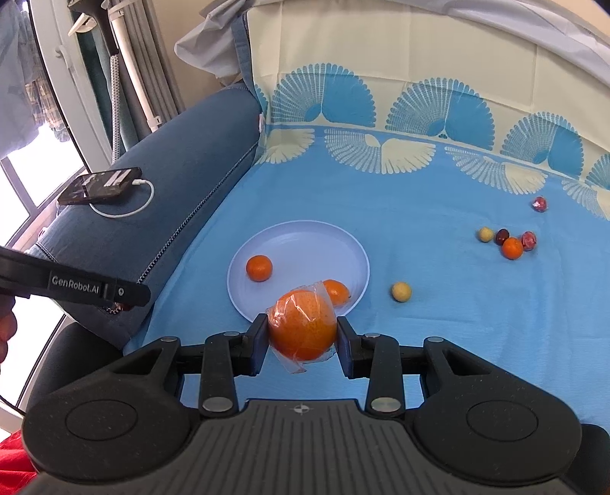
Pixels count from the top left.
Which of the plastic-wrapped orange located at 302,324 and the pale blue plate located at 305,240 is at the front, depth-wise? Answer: The plastic-wrapped orange
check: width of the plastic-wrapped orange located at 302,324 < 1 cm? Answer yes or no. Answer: No
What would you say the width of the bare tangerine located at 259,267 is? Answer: 3.9 cm
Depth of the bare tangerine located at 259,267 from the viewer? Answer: 40.3 cm
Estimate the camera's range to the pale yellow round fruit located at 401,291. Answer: 36.0 cm
